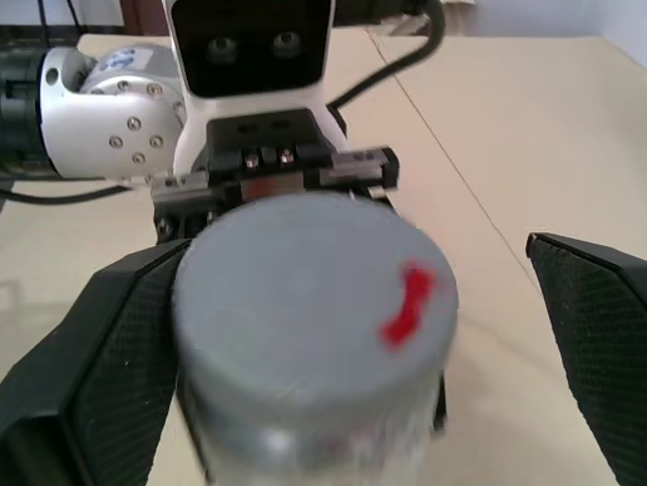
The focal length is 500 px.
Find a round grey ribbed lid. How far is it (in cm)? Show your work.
Location: (290, 286)
Edges: (174, 309), (457, 309)
Span in pixels = 457 - 174 = 283 px
Physical span ≈ 4.5 cm
Distance from the camera = focal length · physical span / span in pixels = 500 · 4.5 / 283 = 8.0 cm
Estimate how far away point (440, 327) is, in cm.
7.8
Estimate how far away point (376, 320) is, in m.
0.077
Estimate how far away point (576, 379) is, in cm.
8.5
